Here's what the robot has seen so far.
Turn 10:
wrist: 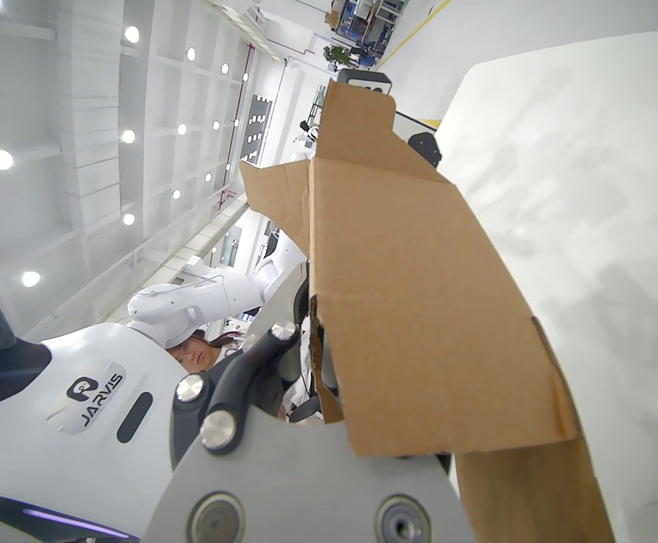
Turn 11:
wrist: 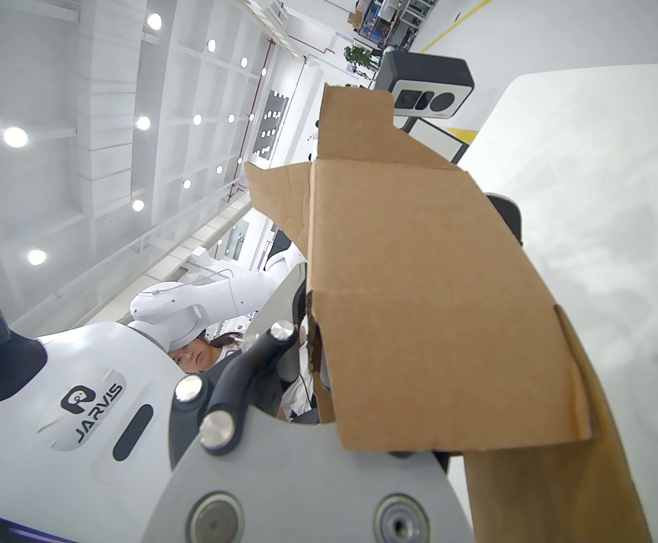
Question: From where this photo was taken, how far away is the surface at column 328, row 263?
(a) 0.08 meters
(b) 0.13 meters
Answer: a

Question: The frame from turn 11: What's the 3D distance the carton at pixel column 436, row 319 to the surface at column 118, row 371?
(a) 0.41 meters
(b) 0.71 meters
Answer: a

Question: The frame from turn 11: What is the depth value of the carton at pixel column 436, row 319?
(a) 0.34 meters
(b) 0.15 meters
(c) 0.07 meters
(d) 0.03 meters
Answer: c

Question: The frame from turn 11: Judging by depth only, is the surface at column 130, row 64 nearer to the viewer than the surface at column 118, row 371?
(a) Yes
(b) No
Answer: b

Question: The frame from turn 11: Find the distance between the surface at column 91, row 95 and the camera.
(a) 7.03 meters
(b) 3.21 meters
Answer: b

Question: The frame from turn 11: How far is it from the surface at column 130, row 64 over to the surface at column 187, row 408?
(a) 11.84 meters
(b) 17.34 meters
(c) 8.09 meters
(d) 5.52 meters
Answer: d

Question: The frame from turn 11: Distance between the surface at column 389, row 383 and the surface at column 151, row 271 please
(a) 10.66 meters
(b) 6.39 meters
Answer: b

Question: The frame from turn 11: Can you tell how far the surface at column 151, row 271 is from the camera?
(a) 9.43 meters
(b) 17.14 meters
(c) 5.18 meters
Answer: c

